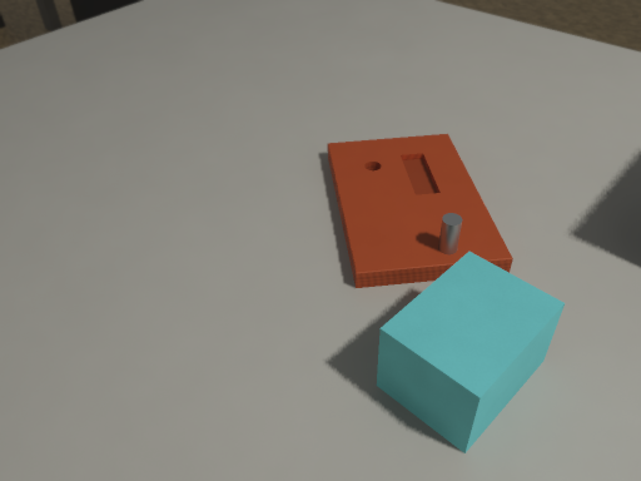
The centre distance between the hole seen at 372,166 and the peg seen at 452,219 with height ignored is 8.2 centimeters.
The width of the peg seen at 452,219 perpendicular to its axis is 1.0 centimeters.
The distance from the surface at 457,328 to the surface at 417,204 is 11.4 centimeters.
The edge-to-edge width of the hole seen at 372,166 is 1.0 centimeters.
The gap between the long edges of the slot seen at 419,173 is 1.4 centimeters.
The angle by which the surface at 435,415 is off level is 90 degrees.
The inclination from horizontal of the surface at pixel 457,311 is 0 degrees.
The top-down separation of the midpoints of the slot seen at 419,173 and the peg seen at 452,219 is 6.7 centimeters.
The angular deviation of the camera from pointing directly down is 49 degrees.
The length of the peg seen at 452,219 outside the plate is 1.9 centimeters.
